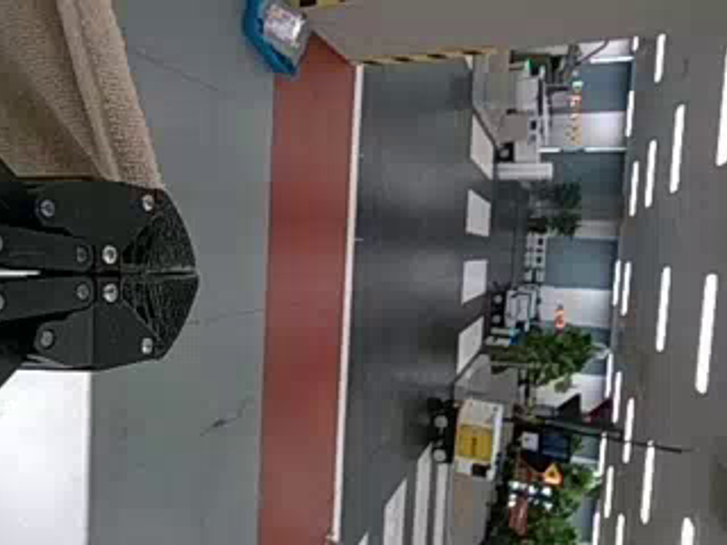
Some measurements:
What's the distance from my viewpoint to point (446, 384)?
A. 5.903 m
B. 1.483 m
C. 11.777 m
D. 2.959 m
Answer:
A
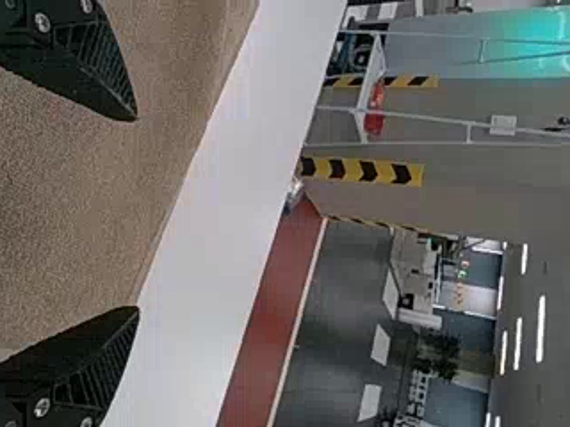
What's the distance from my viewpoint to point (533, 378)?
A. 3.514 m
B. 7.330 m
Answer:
B
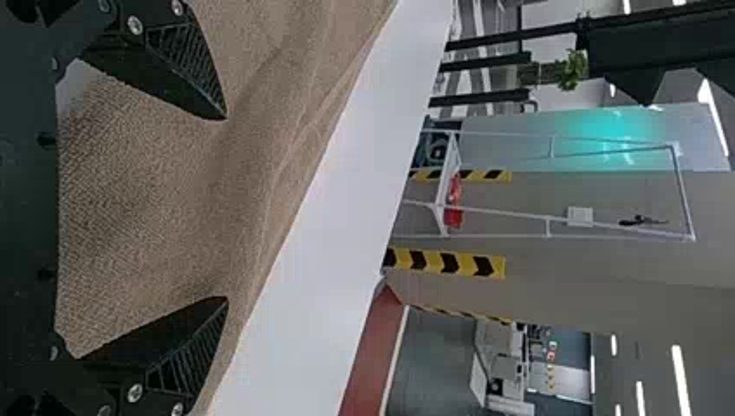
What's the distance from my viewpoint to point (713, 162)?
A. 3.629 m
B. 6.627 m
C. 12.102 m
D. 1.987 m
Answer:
D
